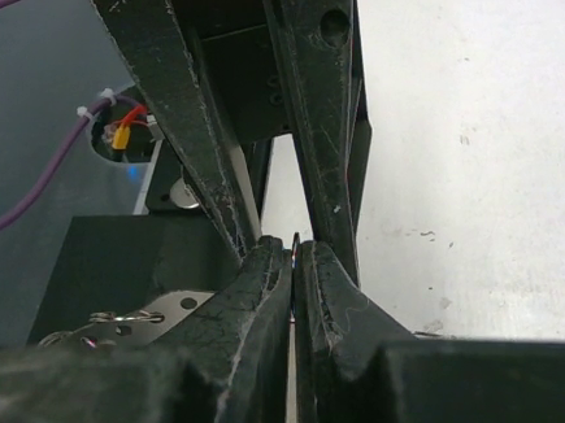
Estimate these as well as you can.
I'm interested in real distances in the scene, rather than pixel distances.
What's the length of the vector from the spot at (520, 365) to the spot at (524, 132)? 39.1 centimeters
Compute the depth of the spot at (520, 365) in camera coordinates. 3.4 centimeters
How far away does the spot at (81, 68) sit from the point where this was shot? 51.1 centimeters
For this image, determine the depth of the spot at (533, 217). 34.7 centimeters
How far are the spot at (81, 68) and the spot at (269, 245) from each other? 43.8 centimeters
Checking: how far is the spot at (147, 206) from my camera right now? 39.9 centimeters
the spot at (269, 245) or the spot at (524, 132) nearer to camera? The spot at (269, 245)
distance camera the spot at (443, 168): 38.1 centimeters
